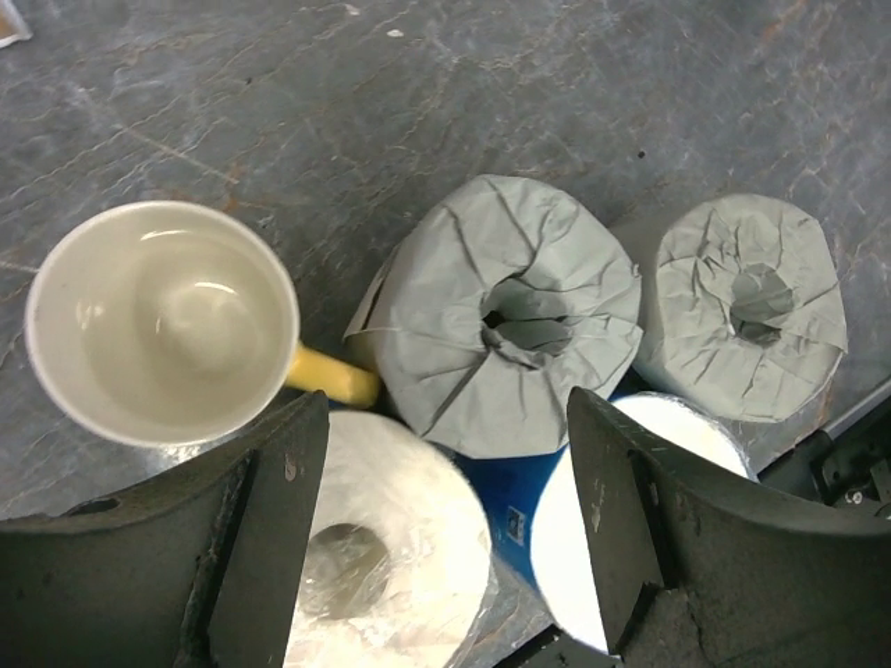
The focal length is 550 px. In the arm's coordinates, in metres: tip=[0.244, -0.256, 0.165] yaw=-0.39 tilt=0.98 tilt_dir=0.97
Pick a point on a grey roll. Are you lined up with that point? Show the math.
Grey roll: at (503, 306)
Where the gripper would land, going straight down: (413, 398)
Error right in the image ≈ 0.046 m
Error up in the image ≈ 0.037 m
Image right, in the arm's axes = (cos(yaw), sin(yaw)) = (cos(-0.39), sin(-0.39)) = (0.925, -0.380)
Image up, in the arm's axes = (-sin(yaw), cos(yaw)) = (0.380, 0.925)
Move = error right * image right + error up * image up = 0.046 * (0.925, -0.380) + 0.037 * (0.380, 0.925) = (0.057, 0.017) m
Target = tip + move = (0.244, -0.256) + (0.057, 0.017) = (0.301, -0.239) m
Distance to move = sqrt(0.057^2 + 0.017^2) = 0.059 m
Lined up (within 0.02 m)? 0.059 >= 0.02, so no
